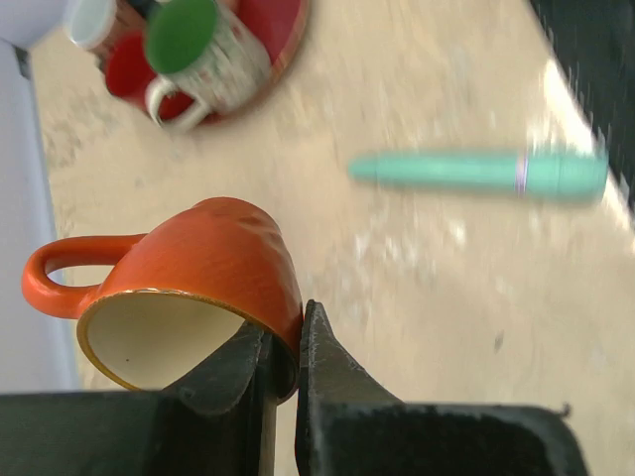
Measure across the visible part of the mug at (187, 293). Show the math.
True size ≈ 7.9 cm
Edges: (22, 289), (299, 296)
Size in pixels = √((299 − 22)² + (296 − 289)²) = 277 px
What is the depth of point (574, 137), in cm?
38.8
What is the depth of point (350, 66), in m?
0.494
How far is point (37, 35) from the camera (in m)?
0.728
